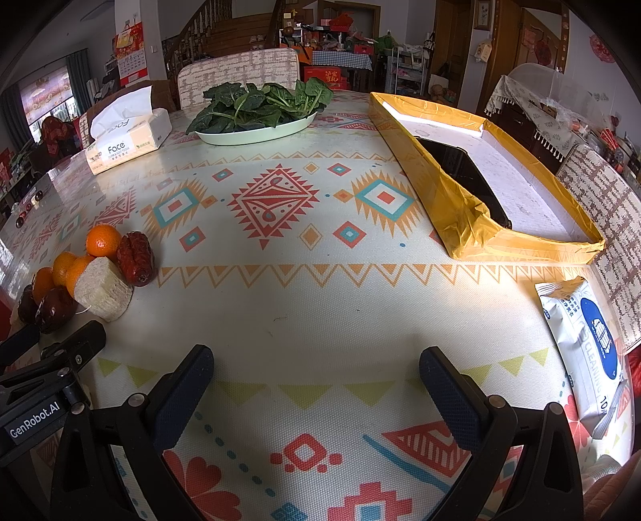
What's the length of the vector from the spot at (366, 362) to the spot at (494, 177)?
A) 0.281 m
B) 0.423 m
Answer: A
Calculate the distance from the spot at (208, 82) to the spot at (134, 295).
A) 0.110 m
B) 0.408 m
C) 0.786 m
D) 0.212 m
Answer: C
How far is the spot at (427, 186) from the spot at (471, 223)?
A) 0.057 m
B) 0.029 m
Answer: A
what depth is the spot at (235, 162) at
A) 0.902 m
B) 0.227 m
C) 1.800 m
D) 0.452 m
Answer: B
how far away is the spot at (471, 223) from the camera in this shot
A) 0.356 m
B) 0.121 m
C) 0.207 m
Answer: B
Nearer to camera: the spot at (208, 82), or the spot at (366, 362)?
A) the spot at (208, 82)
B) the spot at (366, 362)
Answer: B
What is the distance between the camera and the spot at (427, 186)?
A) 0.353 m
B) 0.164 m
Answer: B
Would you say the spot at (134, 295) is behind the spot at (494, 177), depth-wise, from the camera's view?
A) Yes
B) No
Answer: B
